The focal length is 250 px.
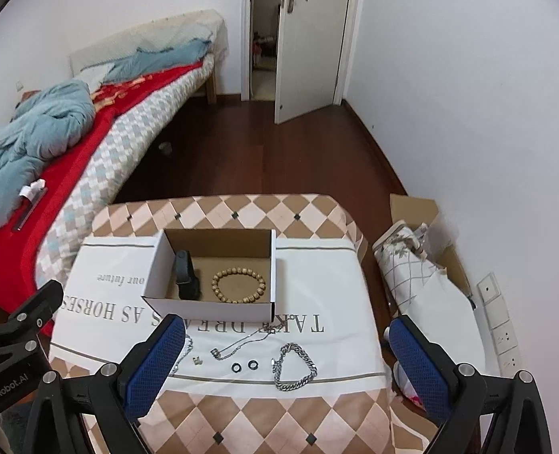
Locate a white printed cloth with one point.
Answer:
[328,286]

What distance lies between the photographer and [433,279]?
0.682 meters

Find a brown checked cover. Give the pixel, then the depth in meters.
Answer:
(272, 426), 0.239 meters

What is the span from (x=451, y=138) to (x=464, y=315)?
66.7 centimetres

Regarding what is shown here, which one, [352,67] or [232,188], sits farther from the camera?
[352,67]

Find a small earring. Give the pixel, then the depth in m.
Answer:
[197,360], 0.294 m

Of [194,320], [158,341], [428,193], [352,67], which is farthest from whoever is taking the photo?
[352,67]

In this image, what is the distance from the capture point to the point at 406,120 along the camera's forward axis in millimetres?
1103

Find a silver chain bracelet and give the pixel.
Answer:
[294,368]

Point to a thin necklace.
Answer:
(244, 340)

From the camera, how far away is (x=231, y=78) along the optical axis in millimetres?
1931

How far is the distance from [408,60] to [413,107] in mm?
293

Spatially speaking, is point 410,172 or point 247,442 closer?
point 247,442

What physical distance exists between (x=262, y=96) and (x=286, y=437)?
8.336 feet

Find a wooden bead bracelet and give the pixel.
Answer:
[238, 285]

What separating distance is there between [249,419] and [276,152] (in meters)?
1.412

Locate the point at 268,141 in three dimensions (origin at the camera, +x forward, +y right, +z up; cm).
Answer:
(156.4, -7.4, 56.8)

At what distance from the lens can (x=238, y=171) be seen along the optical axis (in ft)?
4.351

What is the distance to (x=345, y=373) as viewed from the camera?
0.950 ft

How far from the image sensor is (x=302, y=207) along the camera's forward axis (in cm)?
50.4

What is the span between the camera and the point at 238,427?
23.5 cm

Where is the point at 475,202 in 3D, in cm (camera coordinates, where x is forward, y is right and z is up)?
(65.7, 67.9, 10.0)

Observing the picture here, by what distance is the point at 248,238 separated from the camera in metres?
0.381
